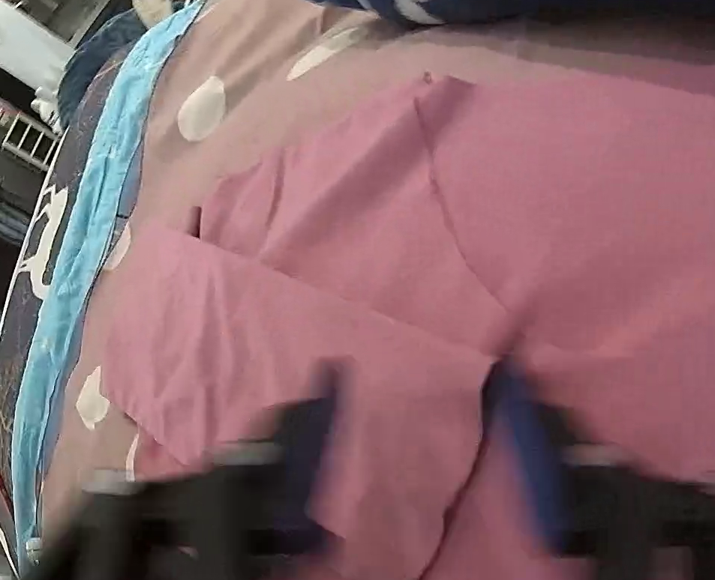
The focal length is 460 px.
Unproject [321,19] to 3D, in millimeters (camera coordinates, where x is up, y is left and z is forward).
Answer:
(252, 41, 381)

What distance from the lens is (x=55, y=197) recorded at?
0.67 meters

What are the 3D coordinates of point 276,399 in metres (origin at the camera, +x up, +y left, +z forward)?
(-0.042, 0.031, 0.171)

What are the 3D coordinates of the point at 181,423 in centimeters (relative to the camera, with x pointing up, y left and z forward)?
(-6.6, 8.8, 21.1)

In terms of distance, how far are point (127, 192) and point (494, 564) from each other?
20.99 inches

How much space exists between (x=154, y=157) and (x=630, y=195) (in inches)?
19.48

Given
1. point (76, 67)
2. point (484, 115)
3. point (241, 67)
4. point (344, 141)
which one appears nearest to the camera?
point (484, 115)

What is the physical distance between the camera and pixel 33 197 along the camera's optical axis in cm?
340.4

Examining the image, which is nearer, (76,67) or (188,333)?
(188,333)

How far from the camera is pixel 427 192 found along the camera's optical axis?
16.3 centimetres

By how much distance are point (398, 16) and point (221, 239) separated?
0.16 m

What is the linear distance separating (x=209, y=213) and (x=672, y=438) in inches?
10.53

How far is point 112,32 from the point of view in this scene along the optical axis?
87.8 centimetres

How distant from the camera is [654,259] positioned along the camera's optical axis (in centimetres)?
9.9

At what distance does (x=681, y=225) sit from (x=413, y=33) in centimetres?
19.6

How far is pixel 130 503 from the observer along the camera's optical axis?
7.3 centimetres

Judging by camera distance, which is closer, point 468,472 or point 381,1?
point 468,472

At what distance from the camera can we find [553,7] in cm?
13.4

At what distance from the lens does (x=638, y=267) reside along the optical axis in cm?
10.2

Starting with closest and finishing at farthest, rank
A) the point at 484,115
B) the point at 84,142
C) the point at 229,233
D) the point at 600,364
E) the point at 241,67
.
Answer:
the point at 600,364 → the point at 484,115 → the point at 229,233 → the point at 241,67 → the point at 84,142

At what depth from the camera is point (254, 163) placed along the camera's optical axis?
273 millimetres

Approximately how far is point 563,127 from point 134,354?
0.26m
